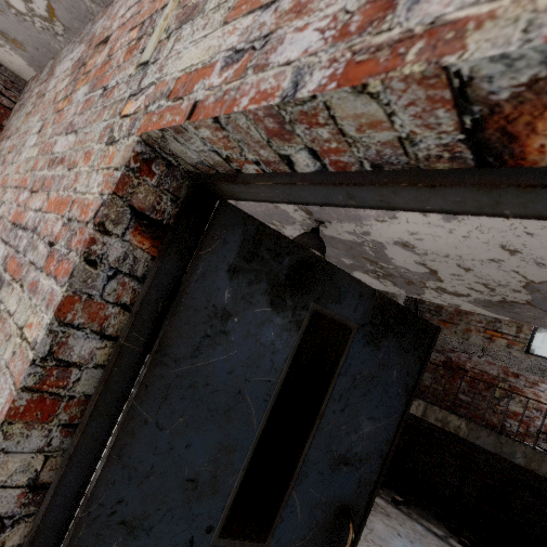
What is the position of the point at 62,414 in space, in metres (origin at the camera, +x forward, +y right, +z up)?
(0.93, -0.61, -0.40)

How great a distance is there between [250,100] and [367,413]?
1.29 m

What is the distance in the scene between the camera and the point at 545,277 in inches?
124

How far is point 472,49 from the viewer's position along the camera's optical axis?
1.36 feet

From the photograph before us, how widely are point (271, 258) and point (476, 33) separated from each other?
2.79ft

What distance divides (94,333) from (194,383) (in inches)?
13.7

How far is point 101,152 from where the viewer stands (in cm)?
112

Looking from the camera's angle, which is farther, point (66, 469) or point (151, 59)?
point (151, 59)

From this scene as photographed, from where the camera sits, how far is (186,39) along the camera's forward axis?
1003 millimetres

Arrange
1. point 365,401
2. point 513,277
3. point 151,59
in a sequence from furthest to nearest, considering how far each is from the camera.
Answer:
point 513,277 → point 365,401 → point 151,59

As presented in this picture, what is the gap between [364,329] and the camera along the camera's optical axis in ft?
4.68

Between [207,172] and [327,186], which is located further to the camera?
[207,172]

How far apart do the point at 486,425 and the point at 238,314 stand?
336 inches

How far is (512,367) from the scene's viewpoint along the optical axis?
7.74m

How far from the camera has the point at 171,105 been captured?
0.89 meters

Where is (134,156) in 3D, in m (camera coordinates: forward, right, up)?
(0.96, -0.39, 0.32)

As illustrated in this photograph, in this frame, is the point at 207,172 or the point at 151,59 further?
the point at 151,59

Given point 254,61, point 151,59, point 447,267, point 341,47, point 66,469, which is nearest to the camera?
point 341,47

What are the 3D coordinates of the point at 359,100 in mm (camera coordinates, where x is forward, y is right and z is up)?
(532, 122, 250)

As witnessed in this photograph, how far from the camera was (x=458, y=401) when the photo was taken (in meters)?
8.04

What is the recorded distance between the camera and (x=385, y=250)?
4053mm

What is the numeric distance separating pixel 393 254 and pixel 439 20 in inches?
148

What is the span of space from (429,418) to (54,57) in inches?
305
